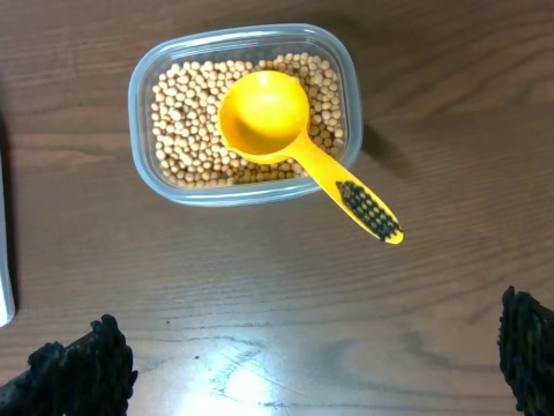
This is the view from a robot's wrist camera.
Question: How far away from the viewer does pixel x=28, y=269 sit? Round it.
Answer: Roughly 35 centimeters from the viewpoint.

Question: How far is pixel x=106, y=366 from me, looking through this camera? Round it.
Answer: That's 9 centimeters.

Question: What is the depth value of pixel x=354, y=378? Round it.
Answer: It's about 31 centimeters away.

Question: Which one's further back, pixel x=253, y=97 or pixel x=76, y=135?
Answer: I'd go with pixel x=76, y=135.

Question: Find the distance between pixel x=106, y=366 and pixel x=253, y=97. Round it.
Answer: About 22 centimeters apart.

